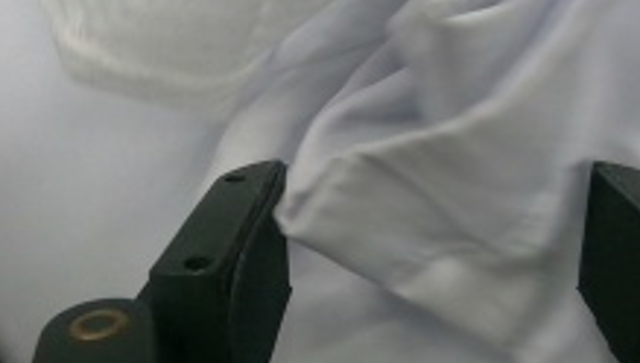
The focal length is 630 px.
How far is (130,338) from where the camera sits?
67mm

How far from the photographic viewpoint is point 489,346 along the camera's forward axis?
0.127m

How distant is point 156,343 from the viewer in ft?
0.220

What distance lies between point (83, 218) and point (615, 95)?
131 mm

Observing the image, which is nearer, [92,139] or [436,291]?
[436,291]

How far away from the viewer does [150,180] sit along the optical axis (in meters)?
0.167

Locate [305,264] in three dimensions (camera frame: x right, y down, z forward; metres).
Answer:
(-0.003, 0.019, 0.143)

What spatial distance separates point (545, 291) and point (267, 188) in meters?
0.056

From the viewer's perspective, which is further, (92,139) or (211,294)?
(92,139)

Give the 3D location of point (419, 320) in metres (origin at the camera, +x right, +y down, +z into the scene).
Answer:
(0.022, 0.030, 0.135)

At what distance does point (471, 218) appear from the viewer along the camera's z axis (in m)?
0.107

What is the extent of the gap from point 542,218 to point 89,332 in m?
0.074

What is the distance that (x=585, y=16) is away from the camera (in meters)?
0.097

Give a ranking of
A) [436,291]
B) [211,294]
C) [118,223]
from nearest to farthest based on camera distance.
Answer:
[211,294], [436,291], [118,223]

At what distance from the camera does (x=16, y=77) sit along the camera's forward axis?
175 millimetres

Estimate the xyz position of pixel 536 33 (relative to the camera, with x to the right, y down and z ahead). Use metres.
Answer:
(0.034, -0.023, 0.097)

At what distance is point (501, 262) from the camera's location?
0.370 feet

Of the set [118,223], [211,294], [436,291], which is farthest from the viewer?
[118,223]

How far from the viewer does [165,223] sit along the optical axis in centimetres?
16.6

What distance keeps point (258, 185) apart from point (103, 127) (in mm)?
90

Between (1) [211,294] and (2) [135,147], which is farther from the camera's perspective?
(2) [135,147]

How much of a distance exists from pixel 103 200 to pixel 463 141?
106 millimetres
